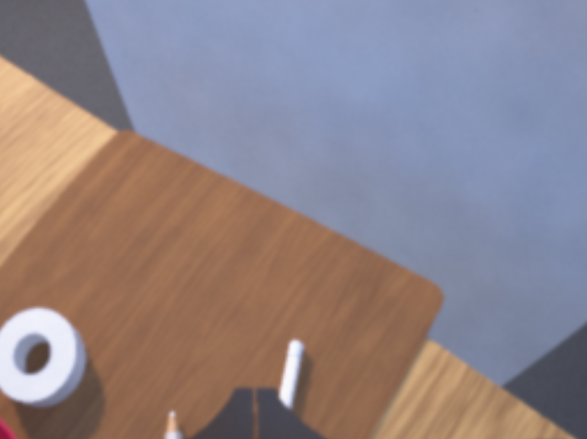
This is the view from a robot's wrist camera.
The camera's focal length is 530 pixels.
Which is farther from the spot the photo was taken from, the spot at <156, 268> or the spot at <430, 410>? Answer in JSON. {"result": "spot at <156, 268>"}
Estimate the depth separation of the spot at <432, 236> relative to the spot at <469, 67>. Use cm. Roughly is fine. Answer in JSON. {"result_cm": 23}
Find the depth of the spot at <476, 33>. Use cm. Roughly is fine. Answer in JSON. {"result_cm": 40}
